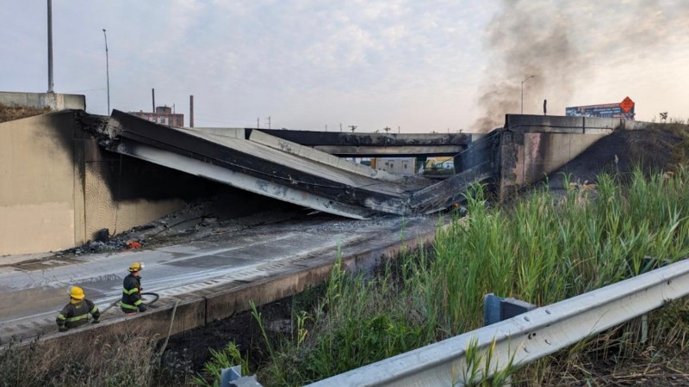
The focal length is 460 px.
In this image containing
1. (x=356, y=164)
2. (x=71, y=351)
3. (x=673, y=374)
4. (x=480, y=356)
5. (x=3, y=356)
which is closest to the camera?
(x=480, y=356)

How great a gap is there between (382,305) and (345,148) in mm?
16235

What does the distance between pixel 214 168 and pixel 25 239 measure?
4.24 m

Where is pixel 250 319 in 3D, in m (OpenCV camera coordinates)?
(-1.29, 1.73, 6.26)

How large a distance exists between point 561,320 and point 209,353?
430 cm

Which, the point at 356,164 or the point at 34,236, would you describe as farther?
the point at 356,164

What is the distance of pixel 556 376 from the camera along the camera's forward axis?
2498 mm

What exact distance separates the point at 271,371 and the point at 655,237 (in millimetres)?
3143

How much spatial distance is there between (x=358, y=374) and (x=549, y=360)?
1.37 m

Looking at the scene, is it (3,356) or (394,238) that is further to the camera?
(394,238)

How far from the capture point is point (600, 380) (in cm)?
246

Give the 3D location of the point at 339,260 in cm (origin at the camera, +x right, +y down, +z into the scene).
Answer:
(-4, 57, 388)

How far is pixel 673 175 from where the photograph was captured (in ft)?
18.7

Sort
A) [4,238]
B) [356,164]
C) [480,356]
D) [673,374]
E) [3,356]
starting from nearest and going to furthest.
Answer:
[480,356] → [673,374] → [3,356] → [4,238] → [356,164]

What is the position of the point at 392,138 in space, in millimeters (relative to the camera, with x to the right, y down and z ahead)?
(2113, -2418, 20188)

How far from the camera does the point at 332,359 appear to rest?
8.79 feet

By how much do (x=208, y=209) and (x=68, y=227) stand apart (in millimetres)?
3976

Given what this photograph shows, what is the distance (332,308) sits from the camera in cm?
374

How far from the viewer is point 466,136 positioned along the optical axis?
20969 millimetres

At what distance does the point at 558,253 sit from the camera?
11.8 ft

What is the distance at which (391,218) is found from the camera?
43.1ft

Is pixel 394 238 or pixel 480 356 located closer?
pixel 480 356

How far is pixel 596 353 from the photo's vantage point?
9.18 ft
